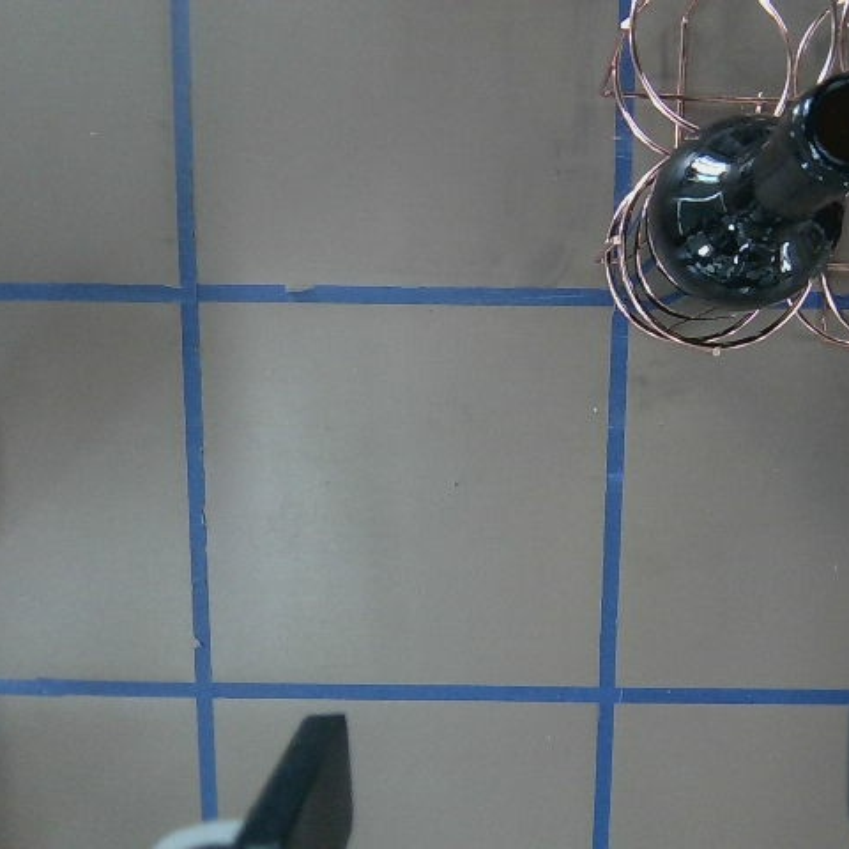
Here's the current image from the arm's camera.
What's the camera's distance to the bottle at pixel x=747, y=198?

26.9 cm, roughly.

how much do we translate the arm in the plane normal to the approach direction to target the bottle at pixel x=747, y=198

I'd say 5.8 cm to the right and 12.2 cm up.

